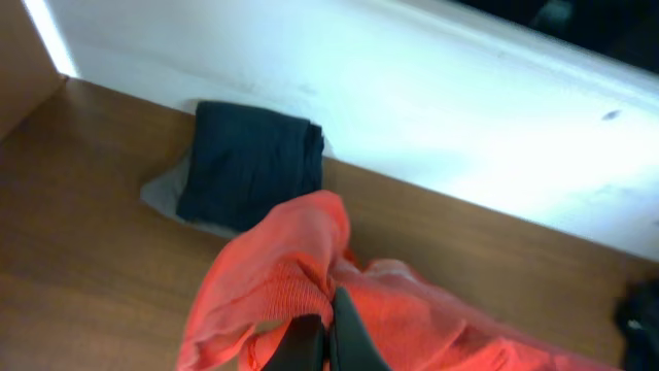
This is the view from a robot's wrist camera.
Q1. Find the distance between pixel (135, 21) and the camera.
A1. 60 cm, roughly.

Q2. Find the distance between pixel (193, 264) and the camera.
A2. 58 cm, roughly.

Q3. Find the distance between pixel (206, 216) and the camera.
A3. 60 cm, roughly.

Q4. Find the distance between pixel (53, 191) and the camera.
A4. 59 cm, roughly.

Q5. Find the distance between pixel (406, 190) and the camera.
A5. 80 cm, roughly.

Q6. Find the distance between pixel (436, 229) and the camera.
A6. 76 cm, roughly.

